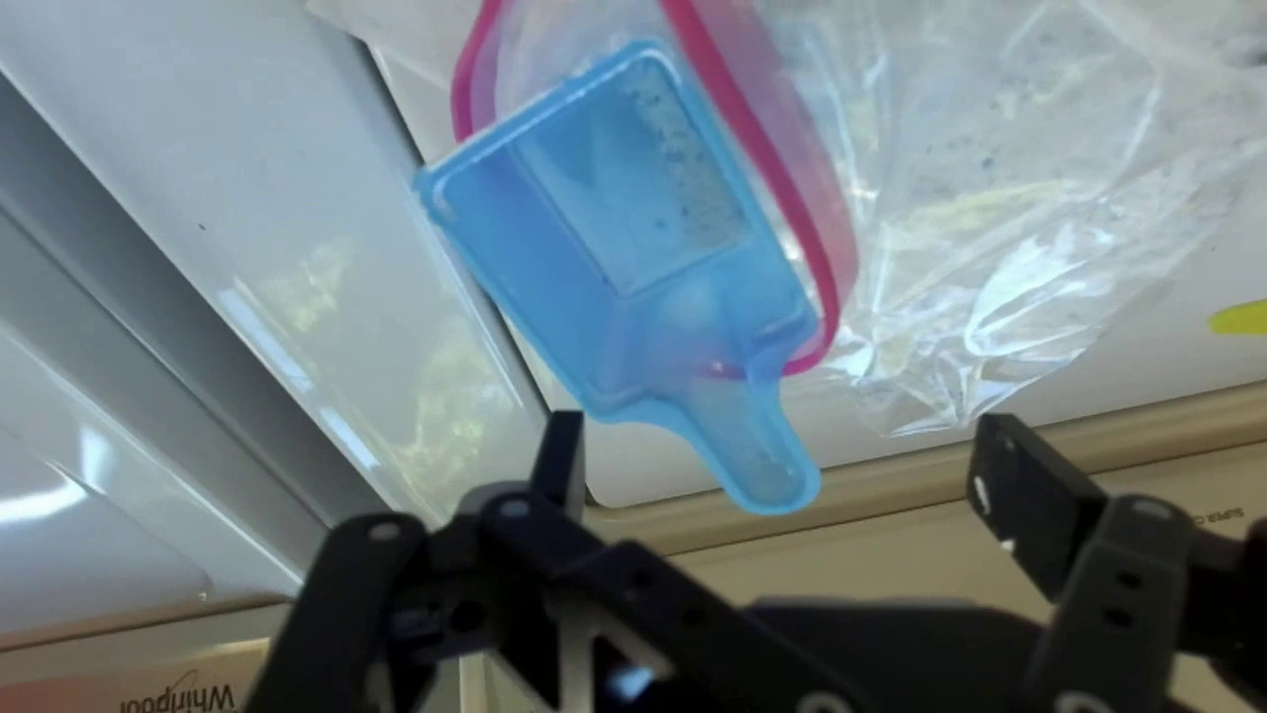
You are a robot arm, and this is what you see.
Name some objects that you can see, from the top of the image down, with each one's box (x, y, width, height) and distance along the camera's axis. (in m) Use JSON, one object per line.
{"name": "clear plastic bag", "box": [472, 0, 795, 434], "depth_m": 0.231}
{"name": "white washing machine", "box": [0, 0, 1267, 652], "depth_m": 0.245}

